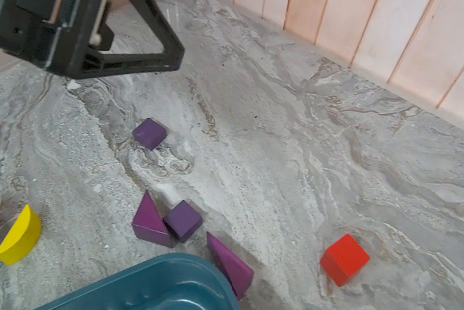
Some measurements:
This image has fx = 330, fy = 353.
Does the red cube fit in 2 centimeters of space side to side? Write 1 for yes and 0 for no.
0
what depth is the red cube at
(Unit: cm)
Approximately 31.7 centimeters
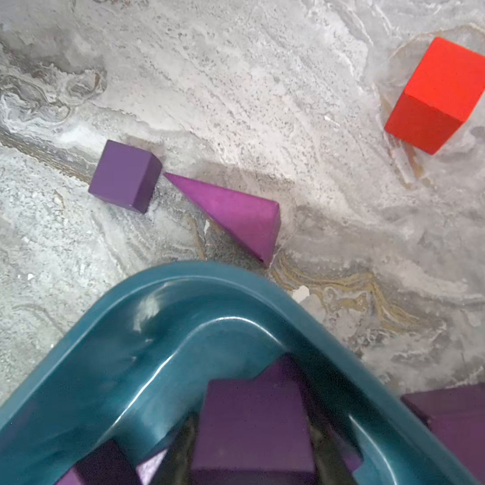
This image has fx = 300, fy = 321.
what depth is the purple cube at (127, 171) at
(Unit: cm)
Approximately 16.2 centimeters
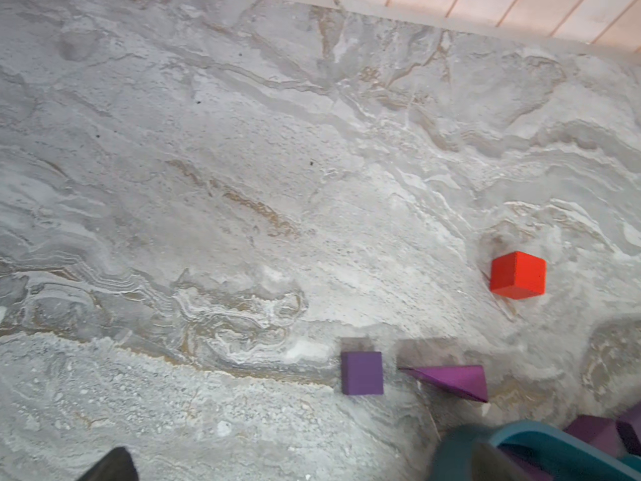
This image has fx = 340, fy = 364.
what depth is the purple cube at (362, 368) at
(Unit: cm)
Approximately 25.5 centimeters
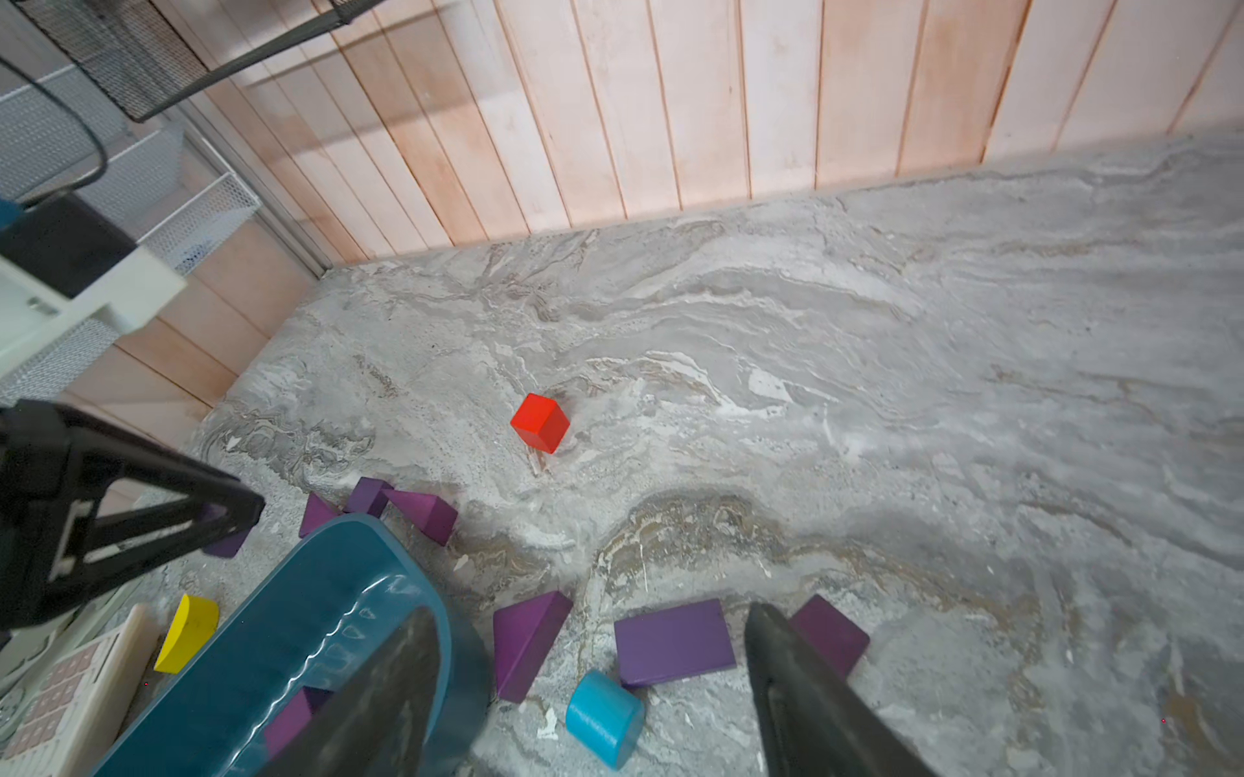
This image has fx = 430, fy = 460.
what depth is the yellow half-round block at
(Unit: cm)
Approximately 35.3 centimeters
